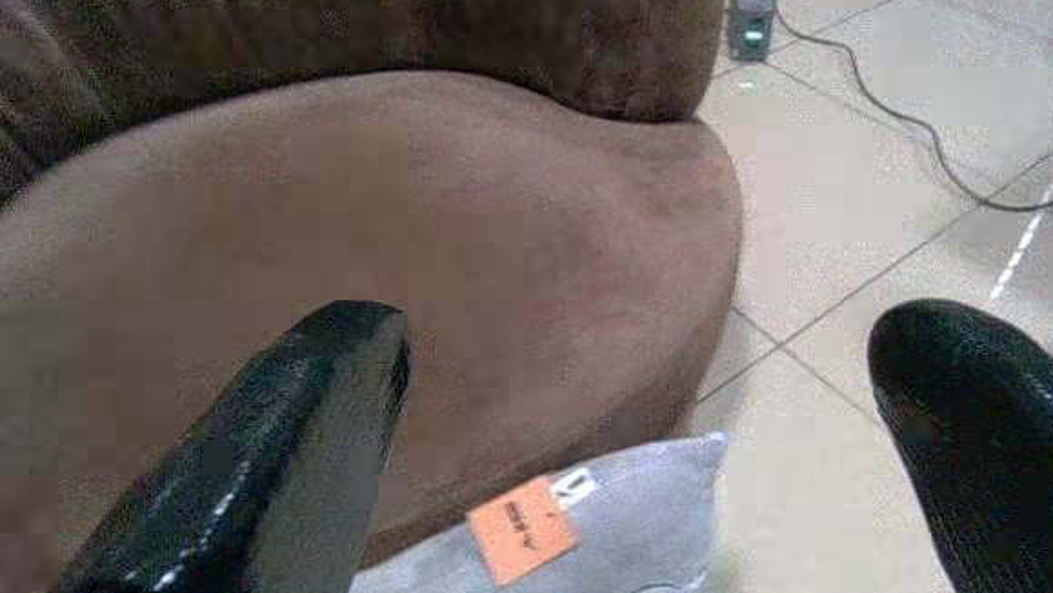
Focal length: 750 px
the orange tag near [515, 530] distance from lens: 0.432 m
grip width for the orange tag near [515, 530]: 0.053 m
